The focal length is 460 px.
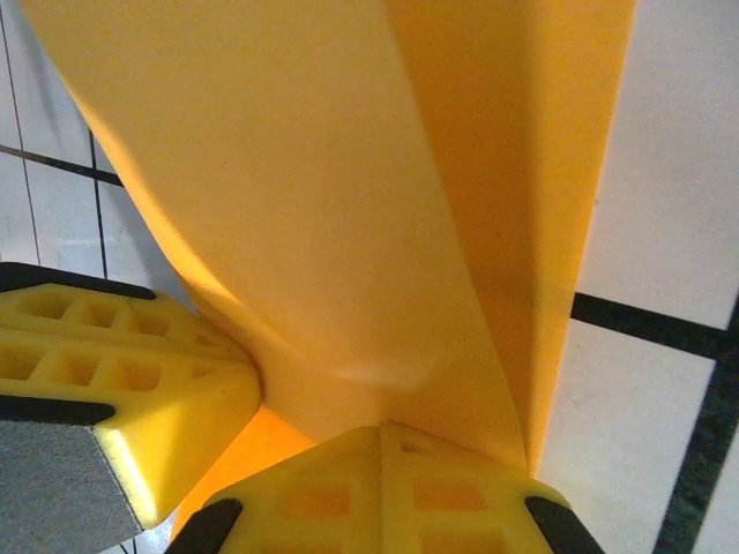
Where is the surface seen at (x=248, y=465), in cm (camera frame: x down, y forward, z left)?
(5.0, 12.4, 3.3)

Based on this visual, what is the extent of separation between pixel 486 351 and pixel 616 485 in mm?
26

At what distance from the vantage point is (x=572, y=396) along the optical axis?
6.7cm

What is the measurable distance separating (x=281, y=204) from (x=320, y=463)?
0.048 meters

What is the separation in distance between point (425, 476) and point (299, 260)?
0.046 meters

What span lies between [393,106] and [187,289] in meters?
0.086

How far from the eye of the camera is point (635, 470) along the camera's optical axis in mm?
63

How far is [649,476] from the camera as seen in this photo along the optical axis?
0.062 m

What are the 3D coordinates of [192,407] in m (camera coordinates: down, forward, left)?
(0.028, 0.101, 0.039)

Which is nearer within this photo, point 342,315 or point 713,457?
point 713,457

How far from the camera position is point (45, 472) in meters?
0.088

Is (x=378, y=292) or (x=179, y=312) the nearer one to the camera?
(x=378, y=292)

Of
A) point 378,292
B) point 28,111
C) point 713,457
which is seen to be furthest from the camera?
point 28,111

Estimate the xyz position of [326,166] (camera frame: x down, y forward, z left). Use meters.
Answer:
(-0.020, 0.079, 0.007)

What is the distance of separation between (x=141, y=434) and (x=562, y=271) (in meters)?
0.085

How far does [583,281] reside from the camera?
6.2 centimetres

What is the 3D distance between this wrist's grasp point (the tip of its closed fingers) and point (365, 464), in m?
0.021

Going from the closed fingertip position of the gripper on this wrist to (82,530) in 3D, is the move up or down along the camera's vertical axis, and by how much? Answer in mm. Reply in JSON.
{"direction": "down", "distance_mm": 19}

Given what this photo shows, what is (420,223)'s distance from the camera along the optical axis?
7.2cm

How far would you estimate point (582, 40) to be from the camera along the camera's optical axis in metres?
0.054

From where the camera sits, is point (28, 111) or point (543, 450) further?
point (28, 111)

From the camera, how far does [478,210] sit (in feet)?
0.219

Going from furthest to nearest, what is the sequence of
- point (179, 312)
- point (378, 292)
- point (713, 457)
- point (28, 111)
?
1. point (28, 111)
2. point (179, 312)
3. point (378, 292)
4. point (713, 457)

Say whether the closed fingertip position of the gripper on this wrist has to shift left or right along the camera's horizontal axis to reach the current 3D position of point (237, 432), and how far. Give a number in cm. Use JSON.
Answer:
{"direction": "left", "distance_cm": 3.6}

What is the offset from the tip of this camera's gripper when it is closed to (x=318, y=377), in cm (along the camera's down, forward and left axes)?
(-1.3, 0.8, 1.3)

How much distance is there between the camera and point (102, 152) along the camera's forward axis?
6.56 inches

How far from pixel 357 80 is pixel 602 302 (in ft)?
0.160
